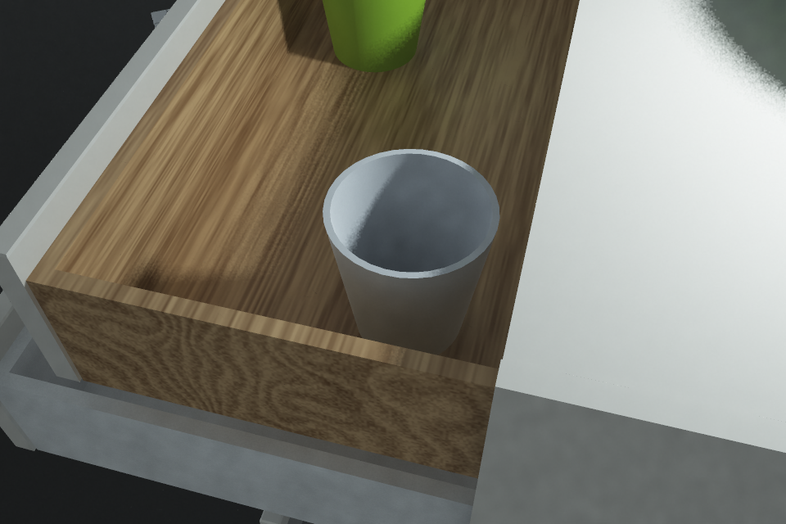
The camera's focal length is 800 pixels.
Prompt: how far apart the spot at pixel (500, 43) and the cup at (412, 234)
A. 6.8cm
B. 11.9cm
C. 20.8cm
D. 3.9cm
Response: C

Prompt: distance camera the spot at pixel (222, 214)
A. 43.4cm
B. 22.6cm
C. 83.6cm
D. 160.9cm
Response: A

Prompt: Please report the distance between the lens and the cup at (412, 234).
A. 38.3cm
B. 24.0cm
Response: A

